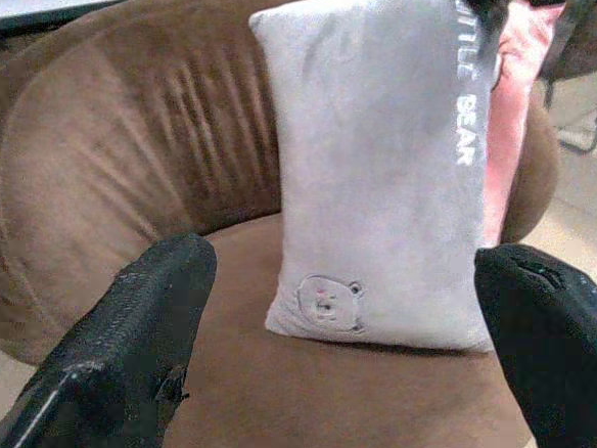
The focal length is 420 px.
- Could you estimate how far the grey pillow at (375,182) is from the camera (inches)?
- Somewhere near 17 in.
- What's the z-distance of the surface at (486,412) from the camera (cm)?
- 47 cm or so.
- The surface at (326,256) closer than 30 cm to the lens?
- No.
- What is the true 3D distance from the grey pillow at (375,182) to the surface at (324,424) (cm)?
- Somewhere around 27 cm.
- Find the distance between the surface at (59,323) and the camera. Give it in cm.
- Somewhere near 49 cm.
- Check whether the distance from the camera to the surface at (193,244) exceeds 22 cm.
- No.
